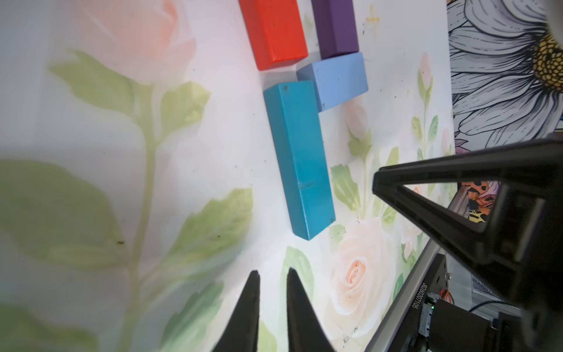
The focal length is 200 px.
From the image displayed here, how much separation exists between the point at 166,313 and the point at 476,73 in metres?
0.566

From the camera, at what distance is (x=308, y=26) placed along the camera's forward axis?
0.458 ft

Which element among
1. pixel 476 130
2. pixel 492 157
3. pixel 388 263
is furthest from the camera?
pixel 476 130

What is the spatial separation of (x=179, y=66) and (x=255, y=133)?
0.158 ft

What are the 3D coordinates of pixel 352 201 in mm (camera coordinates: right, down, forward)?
(69, 26, 176)

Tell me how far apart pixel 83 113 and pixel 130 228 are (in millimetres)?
45

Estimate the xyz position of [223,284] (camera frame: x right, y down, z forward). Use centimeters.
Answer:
(-2.9, 5.9, 10.9)

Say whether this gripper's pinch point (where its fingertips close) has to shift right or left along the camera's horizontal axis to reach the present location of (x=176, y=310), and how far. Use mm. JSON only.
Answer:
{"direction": "left", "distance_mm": 48}

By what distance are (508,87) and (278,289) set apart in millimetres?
515

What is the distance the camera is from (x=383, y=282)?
0.217m

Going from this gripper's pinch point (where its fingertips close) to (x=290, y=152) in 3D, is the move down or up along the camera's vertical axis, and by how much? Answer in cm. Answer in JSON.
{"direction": "up", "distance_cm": 6.0}

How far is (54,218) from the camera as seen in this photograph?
7.1cm

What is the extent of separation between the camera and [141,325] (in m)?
0.087

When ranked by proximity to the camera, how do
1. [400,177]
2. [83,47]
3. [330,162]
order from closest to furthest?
[83,47]
[400,177]
[330,162]

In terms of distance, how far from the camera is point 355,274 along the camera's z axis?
18.4 cm

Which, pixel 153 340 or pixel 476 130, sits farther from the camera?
pixel 476 130

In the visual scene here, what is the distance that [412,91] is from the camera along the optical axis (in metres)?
0.247

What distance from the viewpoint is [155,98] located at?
3.44 inches

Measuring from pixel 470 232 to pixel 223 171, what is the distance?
14.7 centimetres

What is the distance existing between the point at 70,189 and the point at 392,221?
26.1cm

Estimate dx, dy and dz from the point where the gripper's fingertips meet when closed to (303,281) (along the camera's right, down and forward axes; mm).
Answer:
(21, 26, 50)

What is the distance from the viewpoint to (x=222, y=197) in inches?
4.21

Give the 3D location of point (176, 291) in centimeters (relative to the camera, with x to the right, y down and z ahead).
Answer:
(-4.8, 5.5, 9.5)

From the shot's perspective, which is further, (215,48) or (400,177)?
(400,177)

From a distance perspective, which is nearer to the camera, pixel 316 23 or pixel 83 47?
pixel 83 47

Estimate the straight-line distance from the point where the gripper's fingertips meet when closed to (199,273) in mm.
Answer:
40

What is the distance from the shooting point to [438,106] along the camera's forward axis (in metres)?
0.307
